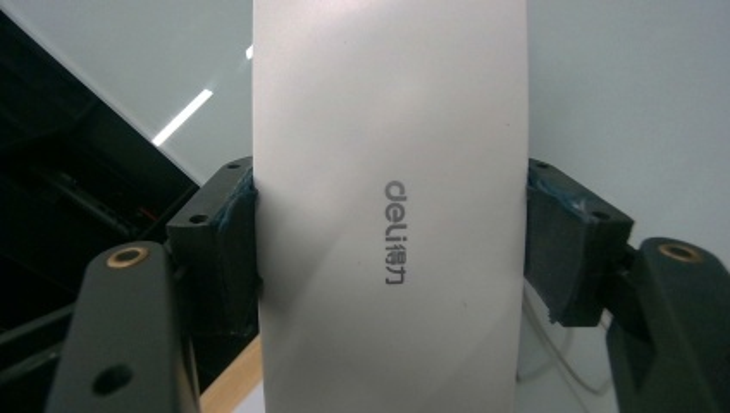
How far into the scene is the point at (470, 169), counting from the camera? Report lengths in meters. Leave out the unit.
0.094
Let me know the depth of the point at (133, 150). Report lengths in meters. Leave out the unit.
1.607
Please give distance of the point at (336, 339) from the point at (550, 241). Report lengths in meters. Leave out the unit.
0.057
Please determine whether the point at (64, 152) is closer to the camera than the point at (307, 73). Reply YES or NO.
NO
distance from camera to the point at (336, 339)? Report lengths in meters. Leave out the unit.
0.097
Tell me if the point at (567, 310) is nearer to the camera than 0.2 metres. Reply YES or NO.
YES
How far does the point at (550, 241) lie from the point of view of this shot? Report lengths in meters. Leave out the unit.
0.084
